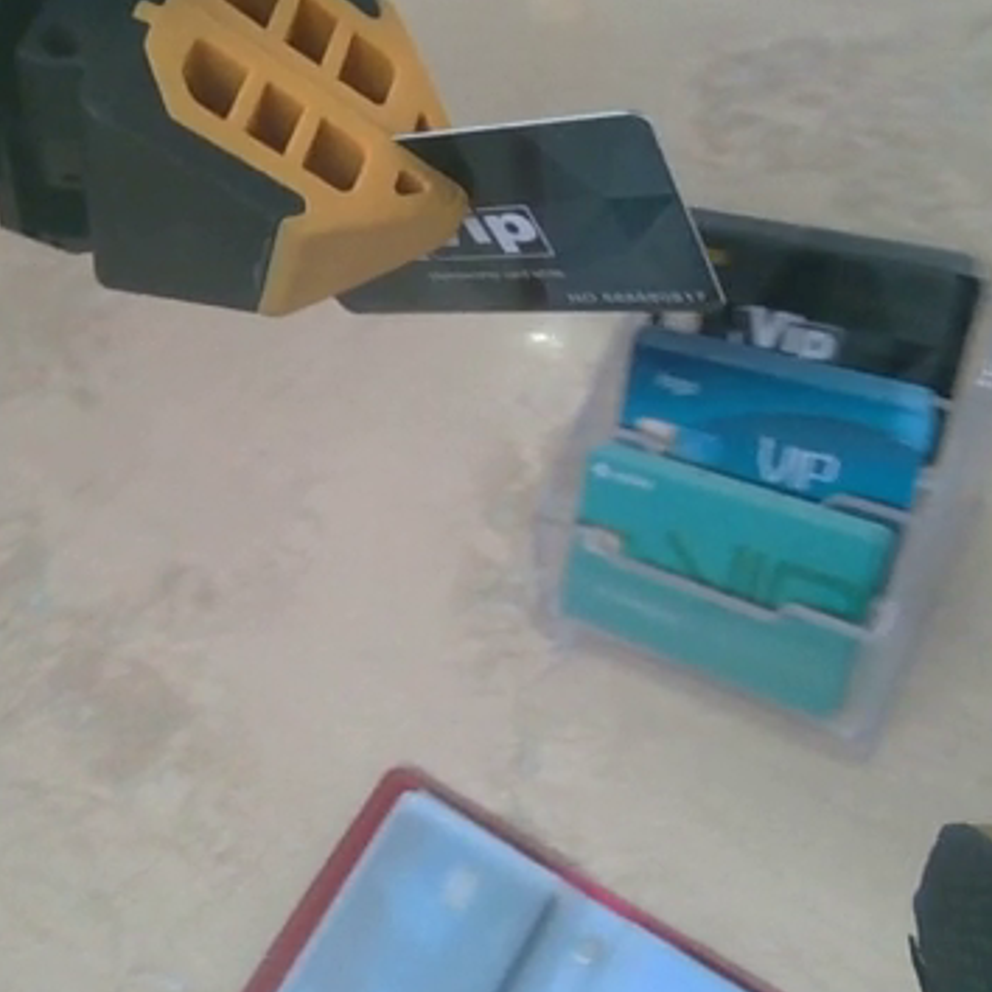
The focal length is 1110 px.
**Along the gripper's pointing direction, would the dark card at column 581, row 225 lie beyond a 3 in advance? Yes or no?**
yes

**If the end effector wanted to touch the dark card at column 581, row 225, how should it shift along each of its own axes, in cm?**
right 3.6, then up 2.4, then forward 12.7

